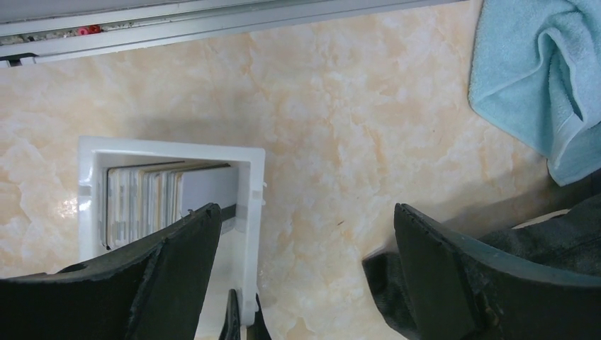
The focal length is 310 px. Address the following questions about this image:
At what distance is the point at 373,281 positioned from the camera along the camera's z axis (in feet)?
1.137

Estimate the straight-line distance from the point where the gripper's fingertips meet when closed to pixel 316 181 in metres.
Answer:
0.175

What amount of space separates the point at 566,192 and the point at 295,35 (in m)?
0.426

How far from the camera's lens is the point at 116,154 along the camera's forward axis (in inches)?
7.99

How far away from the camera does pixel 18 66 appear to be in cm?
24.3

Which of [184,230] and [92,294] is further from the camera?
[184,230]

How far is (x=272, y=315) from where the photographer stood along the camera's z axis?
1.086ft

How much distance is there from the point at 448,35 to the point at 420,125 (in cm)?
10.5

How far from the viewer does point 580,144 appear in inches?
14.54

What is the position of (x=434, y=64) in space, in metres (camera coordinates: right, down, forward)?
(0.146, -0.119, 0.343)

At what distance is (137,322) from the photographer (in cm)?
7.6

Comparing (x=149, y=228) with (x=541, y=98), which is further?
(x=541, y=98)

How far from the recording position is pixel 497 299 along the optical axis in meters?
0.068

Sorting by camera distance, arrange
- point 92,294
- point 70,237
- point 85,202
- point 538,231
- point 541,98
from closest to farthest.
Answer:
point 92,294
point 85,202
point 70,237
point 538,231
point 541,98

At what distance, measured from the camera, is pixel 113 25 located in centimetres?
25.6

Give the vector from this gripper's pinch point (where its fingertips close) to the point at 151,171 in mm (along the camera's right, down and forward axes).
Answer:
(-103, -18, 55)

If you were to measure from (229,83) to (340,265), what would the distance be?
22.8 centimetres

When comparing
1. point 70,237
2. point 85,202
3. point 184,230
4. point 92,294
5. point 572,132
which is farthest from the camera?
point 572,132

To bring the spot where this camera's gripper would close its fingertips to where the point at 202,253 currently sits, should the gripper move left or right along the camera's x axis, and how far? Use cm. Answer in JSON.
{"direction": "left", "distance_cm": 4.1}

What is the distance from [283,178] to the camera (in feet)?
1.030

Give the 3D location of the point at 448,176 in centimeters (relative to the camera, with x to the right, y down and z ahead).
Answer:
(17.3, 0.8, 36.9)

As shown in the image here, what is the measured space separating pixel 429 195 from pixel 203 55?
0.290 m

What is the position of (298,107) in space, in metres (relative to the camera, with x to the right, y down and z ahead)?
(-0.008, -0.063, 0.309)

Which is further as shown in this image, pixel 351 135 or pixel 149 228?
pixel 351 135

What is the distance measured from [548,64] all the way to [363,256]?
0.325 m

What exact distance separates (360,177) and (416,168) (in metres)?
0.071

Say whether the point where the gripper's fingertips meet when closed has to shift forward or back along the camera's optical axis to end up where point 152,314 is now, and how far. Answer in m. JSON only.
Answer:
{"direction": "back", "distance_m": 0.066}
